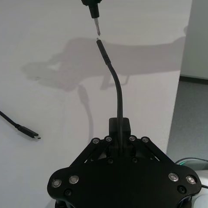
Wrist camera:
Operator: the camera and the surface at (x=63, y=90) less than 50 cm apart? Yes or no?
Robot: yes
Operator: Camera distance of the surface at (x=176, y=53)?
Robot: 30.9 cm
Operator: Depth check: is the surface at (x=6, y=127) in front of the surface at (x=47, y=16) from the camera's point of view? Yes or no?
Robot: yes
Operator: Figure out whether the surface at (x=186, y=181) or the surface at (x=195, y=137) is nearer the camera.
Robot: the surface at (x=186, y=181)
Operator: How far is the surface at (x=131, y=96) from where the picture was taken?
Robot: 27.2 cm
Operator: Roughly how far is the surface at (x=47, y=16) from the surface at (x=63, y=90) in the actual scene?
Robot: 23.2 cm
